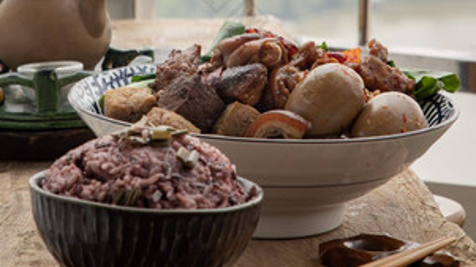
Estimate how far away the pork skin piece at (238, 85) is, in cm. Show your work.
Opposite edges: (215, 83), (267, 83)
Physical span ~ 3.3 cm
Span in pixels = 267 - 215 = 52 px
Focal length ~ 1780 px
Distance = focal length * physical span / span in pixels = 1780 * 3.3 / 52 = 113.0 cm
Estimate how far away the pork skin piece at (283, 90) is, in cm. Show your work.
Opposite edges: (292, 65), (263, 110)
Physical span ~ 3.3 cm
Span in pixels = sqrt((292 - 263)**2 + (110 - 65)**2) = 54 px
Distance = focal length * physical span / span in pixels = 1780 * 3.3 / 54 = 108.8 cm
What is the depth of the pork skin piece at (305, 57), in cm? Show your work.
Opposite edges: (315, 42), (297, 68)
Physical span ~ 2.0 cm
Span in pixels = sqrt((315 - 297)**2 + (68 - 42)**2) = 32 px
Distance = focal length * physical span / span in pixels = 1780 * 2.0 / 32 = 111.2 cm
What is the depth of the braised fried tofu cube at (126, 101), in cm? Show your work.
Opposite edges: (102, 103), (156, 103)
Physical span ~ 3.4 cm
Span in pixels = 156 - 102 = 54 px
Distance = focal length * physical span / span in pixels = 1780 * 3.4 / 54 = 112.1 cm
